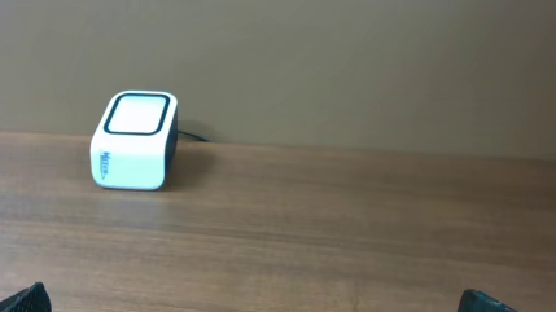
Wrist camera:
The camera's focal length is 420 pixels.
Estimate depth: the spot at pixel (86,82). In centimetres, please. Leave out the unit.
60.0
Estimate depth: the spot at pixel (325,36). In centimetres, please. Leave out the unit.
56.4
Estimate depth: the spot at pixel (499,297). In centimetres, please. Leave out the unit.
36.8
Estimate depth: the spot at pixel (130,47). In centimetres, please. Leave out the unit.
57.6
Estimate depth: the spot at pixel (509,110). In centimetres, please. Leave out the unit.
60.2
